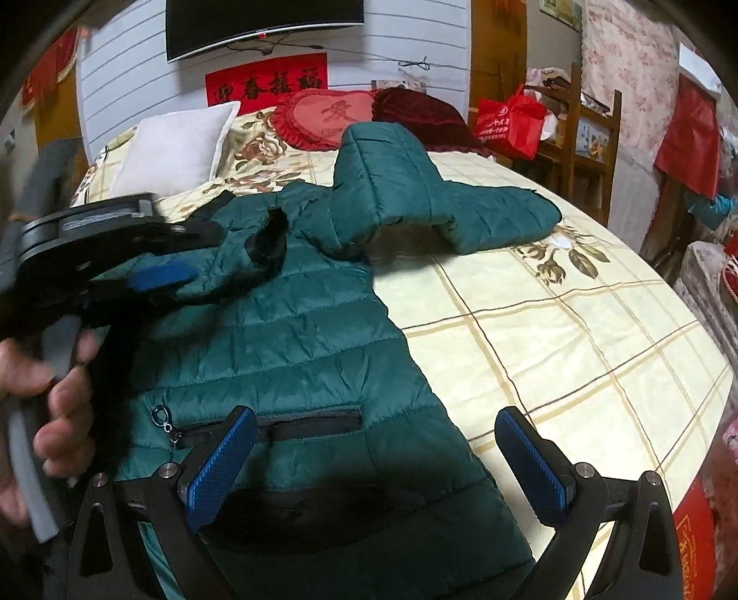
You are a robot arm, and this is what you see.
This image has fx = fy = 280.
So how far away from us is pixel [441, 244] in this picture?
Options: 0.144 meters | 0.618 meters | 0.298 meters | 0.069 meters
0.298 meters
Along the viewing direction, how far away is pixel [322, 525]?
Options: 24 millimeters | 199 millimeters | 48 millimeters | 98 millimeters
98 millimeters
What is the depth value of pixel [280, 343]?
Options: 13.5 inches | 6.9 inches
6.9 inches
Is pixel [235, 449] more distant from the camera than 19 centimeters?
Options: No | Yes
No
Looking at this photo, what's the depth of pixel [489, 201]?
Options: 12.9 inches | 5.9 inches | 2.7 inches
12.9 inches
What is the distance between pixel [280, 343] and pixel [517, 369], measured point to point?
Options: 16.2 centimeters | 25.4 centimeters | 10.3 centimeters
16.2 centimeters
